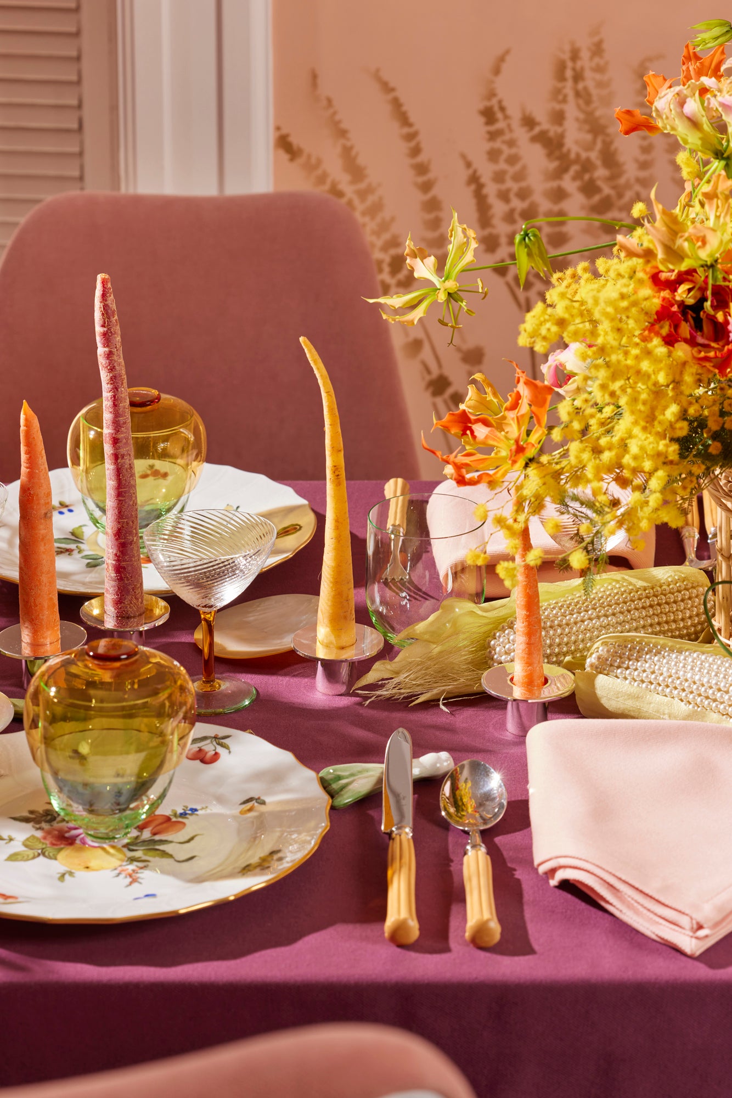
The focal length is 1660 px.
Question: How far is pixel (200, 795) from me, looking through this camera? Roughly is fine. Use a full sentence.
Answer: The distance between the lens and pixel (200, 795) is 36 in.

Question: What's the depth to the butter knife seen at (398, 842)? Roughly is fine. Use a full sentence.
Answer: The distance from the camera to the butter knife seen at (398, 842) is 34 in.

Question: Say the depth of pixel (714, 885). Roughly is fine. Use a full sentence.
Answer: Seen from the camera, pixel (714, 885) lies at a depth of 32 in.

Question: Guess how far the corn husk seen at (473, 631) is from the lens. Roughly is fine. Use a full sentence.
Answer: As far as I can tell, the corn husk seen at (473, 631) is 41 in from the camera.

